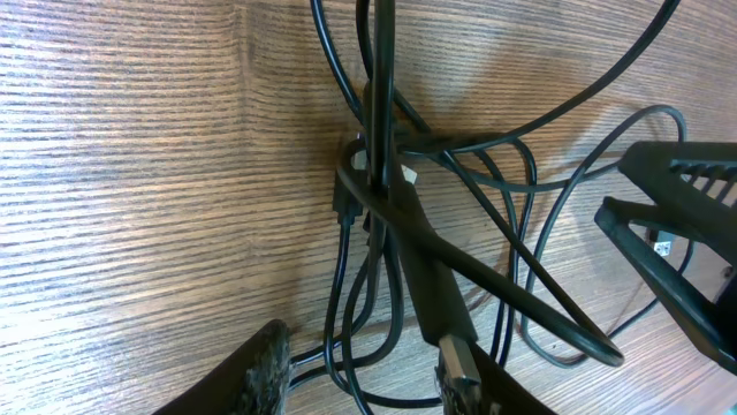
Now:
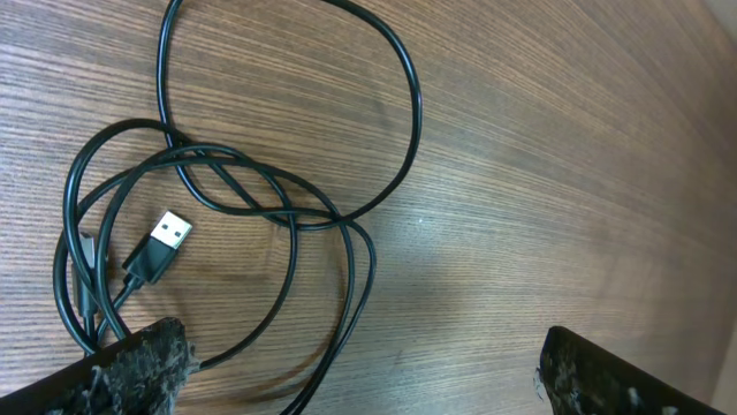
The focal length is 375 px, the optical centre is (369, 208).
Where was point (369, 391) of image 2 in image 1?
hidden
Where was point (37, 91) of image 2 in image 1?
out of view
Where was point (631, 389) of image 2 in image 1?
on the gripper
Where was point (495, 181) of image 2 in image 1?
out of view
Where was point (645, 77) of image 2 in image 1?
out of view
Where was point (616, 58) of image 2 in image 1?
out of view
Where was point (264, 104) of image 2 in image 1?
out of view
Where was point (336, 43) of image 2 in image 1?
out of view
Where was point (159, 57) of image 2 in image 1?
out of view
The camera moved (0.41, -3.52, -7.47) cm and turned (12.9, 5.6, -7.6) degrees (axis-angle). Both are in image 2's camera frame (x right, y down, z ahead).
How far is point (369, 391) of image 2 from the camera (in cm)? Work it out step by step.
In image 1: hidden, so can't triangulate
Depth by eye ~ 24.4 cm
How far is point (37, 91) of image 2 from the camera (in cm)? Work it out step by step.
In image 1: out of view, so can't triangulate
Depth by eye ~ 13.4 cm
